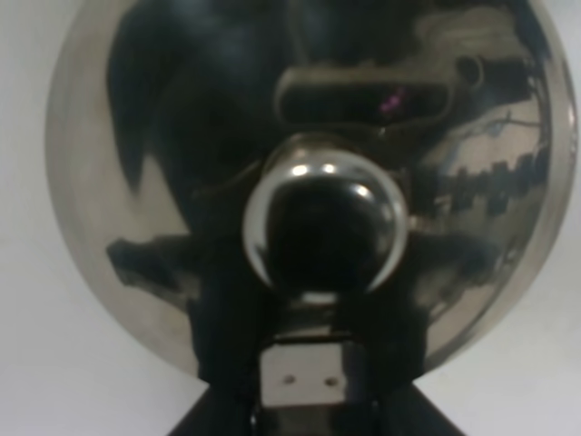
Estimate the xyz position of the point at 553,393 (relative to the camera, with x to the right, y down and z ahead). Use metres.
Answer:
(0.100, 0.067, 0.216)

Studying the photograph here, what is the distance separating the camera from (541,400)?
22.0cm

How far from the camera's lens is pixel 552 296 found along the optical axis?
199 mm

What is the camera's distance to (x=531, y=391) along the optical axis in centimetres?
22.1

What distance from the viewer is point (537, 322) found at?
20.7cm

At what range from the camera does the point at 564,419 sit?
0.22 metres

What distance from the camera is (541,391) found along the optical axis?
218 mm

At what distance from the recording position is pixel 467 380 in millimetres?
236

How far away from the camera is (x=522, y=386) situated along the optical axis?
0.22m

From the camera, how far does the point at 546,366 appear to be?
212 mm
